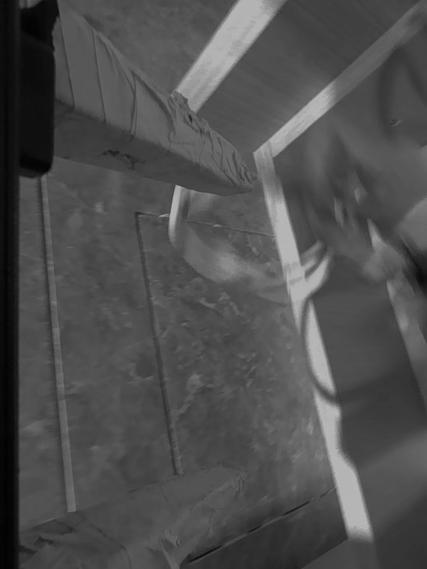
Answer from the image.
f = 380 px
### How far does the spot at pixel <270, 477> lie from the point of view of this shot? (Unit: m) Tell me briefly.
Around 0.359 m.

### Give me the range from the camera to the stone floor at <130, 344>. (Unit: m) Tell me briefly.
That's 0.319 m.

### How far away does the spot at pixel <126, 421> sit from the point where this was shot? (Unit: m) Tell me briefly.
About 0.293 m from the camera.

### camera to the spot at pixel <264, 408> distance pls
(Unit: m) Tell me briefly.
About 0.386 m.

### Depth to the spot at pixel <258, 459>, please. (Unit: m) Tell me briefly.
Somewhere near 0.359 m.

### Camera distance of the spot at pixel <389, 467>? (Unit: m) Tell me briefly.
Maybe 0.267 m.

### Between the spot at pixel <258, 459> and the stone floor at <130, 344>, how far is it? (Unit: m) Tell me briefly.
Straight line: 0.168 m.

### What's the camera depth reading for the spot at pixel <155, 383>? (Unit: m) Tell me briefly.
I'd estimate 0.320 m.

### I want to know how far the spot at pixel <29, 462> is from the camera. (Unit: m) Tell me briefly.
0.245 m.

